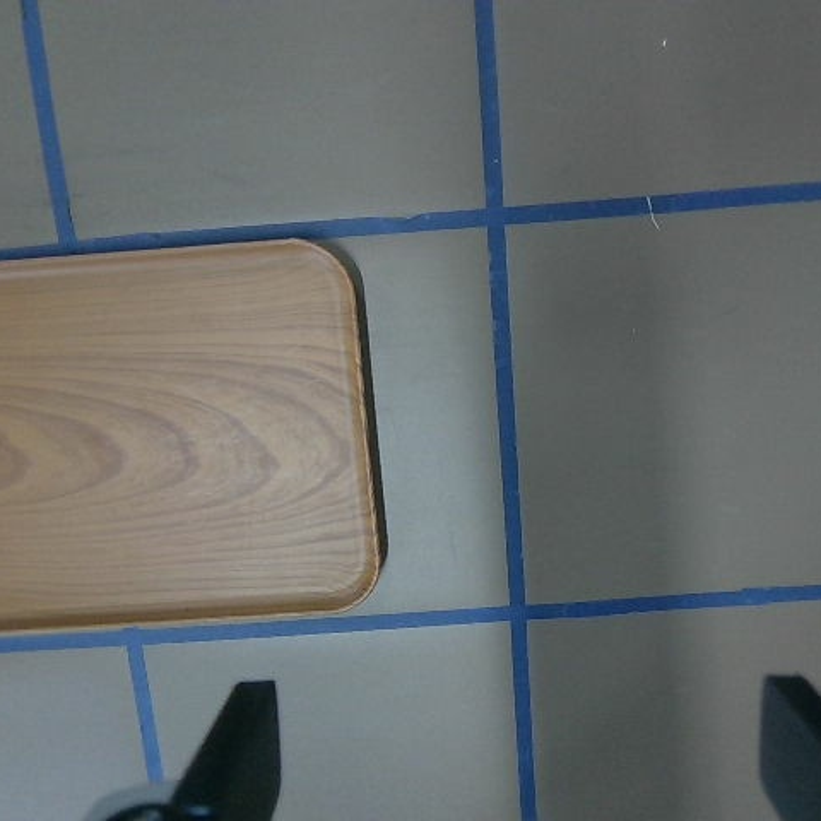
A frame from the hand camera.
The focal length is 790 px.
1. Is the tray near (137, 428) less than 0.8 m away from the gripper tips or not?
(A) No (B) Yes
(B)
